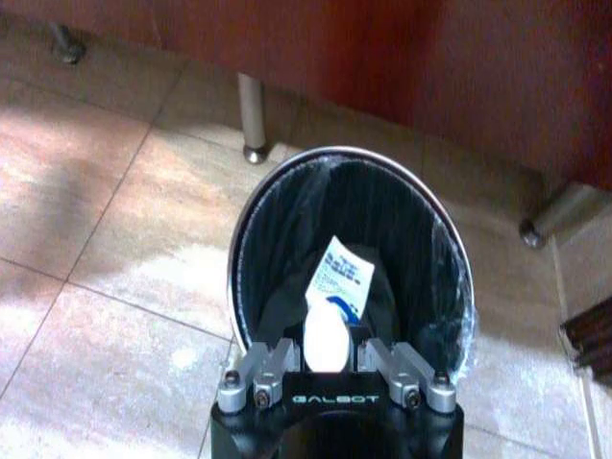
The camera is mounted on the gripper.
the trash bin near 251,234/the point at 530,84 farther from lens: point at 530,84
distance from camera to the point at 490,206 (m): 0.677
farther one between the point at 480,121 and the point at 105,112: point at 105,112
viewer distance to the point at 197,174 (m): 0.656
